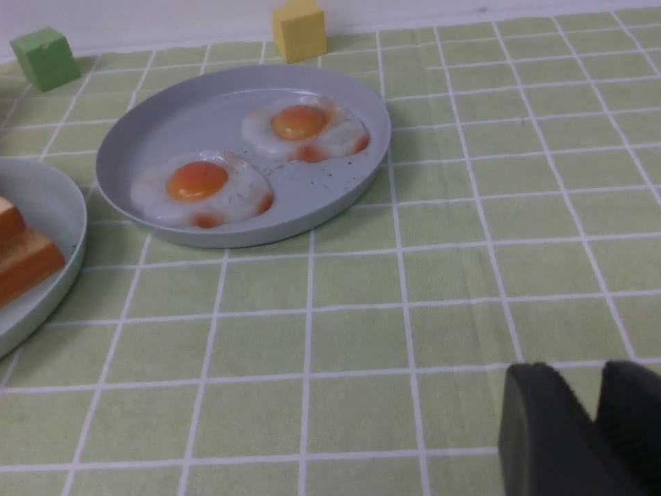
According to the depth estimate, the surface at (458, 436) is 25.2 centimeters from the camera.
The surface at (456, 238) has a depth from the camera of 33.7 centimeters.
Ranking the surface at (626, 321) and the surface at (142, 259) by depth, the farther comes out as the surface at (142, 259).
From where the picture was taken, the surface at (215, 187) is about 37.8 centimeters away.
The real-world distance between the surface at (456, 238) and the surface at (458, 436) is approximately 11.9 centimeters.
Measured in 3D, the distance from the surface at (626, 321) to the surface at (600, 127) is 16.1 centimeters.
